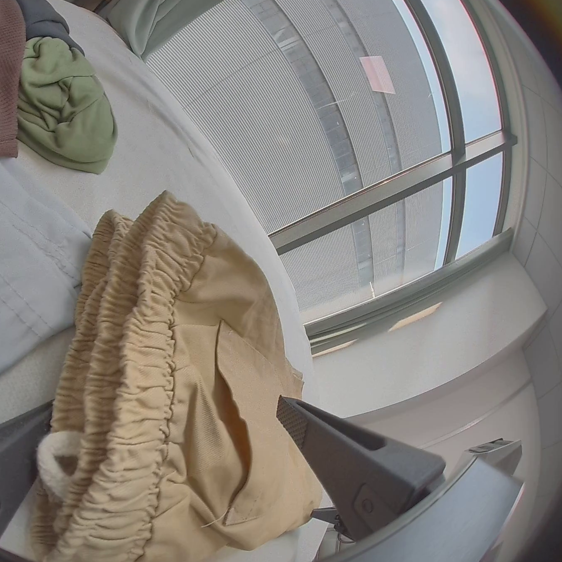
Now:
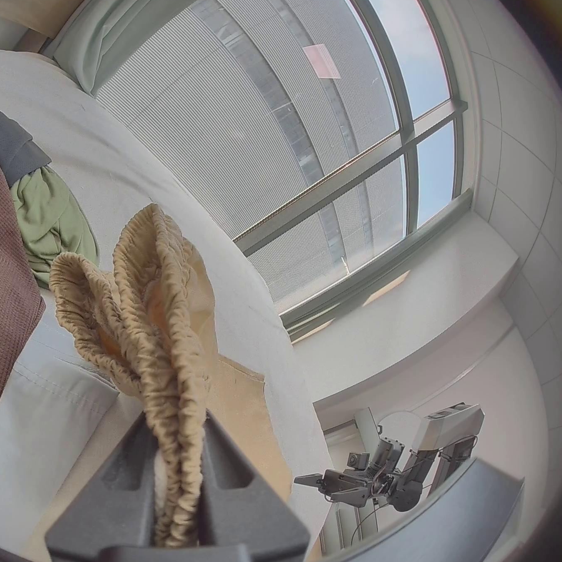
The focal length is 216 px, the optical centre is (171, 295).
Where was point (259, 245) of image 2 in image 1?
[290, 247]
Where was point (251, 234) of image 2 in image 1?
[284, 234]
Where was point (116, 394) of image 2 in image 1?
[82, 312]
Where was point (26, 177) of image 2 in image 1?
[49, 38]
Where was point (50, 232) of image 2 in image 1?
[57, 84]
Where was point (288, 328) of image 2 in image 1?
[310, 340]
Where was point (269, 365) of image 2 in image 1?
[292, 366]
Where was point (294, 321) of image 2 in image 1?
[316, 334]
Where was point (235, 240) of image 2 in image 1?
[269, 235]
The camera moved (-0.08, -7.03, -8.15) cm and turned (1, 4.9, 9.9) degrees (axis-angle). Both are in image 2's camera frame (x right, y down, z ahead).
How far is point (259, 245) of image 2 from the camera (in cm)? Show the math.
Same point in image 1: (290, 247)
Lens distortion: too large to triangulate
Depth by eye ≈ 142.3 cm
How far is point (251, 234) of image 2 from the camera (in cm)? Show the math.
Same point in image 1: (284, 234)
Lens distortion: too large to triangulate
Depth by eye ≈ 144.9 cm
